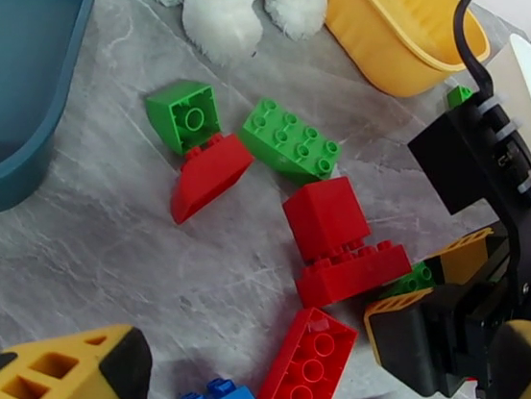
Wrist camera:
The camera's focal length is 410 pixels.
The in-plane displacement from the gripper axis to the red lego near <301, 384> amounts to 13 mm to the left and 104 mm down.
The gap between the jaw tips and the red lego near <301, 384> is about 116 mm.
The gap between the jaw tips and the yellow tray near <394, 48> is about 258 mm.
